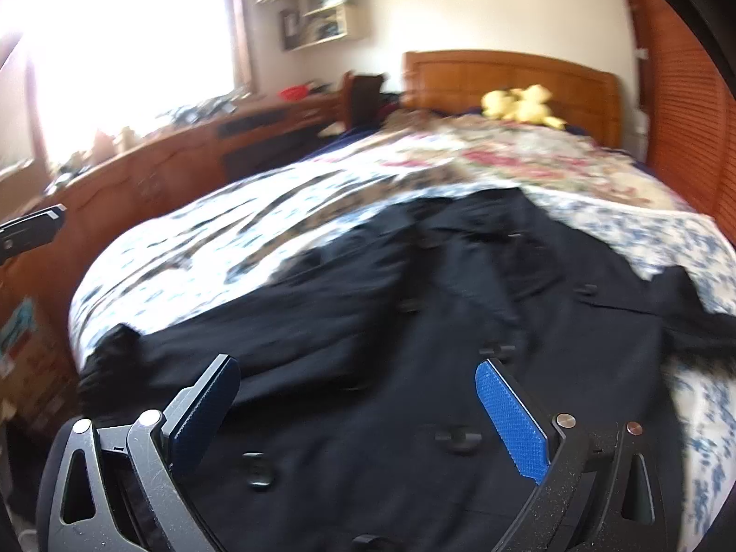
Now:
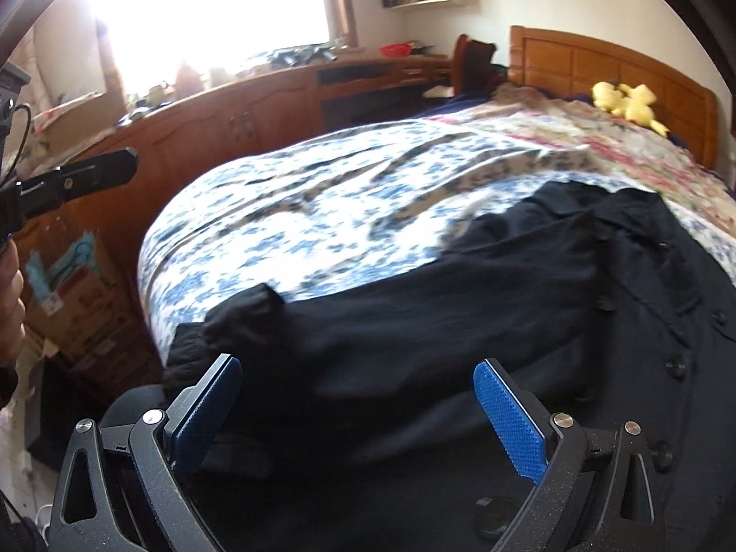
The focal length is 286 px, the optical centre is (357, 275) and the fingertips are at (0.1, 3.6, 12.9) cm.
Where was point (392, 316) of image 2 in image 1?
[203, 337]
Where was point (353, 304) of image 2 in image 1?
[180, 331]
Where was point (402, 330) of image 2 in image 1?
[206, 344]
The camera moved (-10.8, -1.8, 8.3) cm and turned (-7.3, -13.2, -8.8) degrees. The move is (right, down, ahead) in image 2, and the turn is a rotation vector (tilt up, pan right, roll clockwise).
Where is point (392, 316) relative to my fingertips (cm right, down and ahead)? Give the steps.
In image 1: (203, 337)
Lens distortion: too large to triangulate
Depth by eye ≈ 16.8 cm
Right of the camera = (x - centre x) * depth / focal length = (392 - 357) * 16.8 / 286 = 2.1 cm
Down from the camera = (y - centre y) * depth / focal length = (316 - 275) * 16.8 / 286 = 2.4 cm
Offset = (right, down, depth) - fingertips = (2.1, 2.4, 16.8) - (0.1, 3.6, 12.9) = (2.0, -1.2, 3.9) cm
Would closing now pinch that exact spot? no
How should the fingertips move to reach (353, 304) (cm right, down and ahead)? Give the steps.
In image 1: (180, 331)
Lens distortion: too large to triangulate
Depth by eye ≈ 17.3 cm
Right of the camera = (x - centre x) * depth / focal length = (353 - 357) * 17.3 / 286 = -0.2 cm
Down from the camera = (y - centre y) * depth / focal length = (304 - 275) * 17.3 / 286 = 1.8 cm
Offset = (right, down, depth) - fingertips = (-0.2, 1.8, 17.3) - (0.1, 3.6, 12.9) = (-0.3, -1.8, 4.4) cm
Would closing now pinch that exact spot? no
